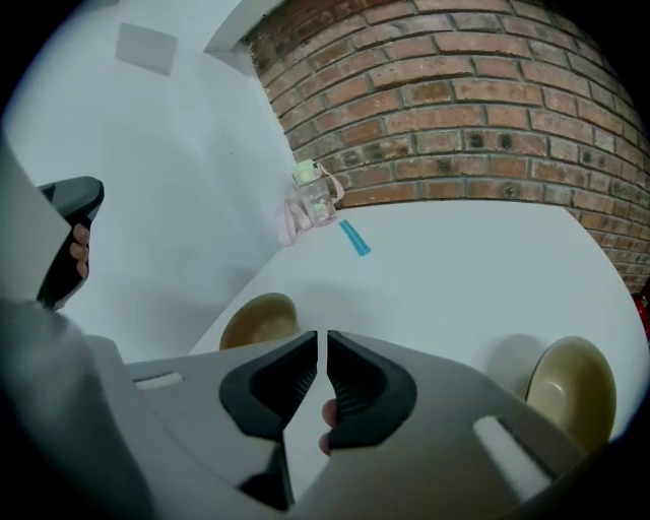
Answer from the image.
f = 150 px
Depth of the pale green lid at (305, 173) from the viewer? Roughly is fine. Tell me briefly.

Approximately 354 millimeters.

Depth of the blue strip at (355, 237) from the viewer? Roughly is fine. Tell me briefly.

Approximately 331 millimeters.

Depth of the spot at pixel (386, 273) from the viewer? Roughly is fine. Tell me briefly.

Approximately 229 millimeters.

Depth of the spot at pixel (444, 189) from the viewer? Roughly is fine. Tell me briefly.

Approximately 316 millimeters.

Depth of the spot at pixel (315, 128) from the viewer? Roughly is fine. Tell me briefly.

Approximately 364 millimeters.

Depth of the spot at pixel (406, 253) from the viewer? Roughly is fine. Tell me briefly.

Approximately 244 millimeters.

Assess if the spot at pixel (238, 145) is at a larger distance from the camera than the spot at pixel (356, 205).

no

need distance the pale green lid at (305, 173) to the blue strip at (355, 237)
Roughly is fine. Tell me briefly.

205 millimeters or so.

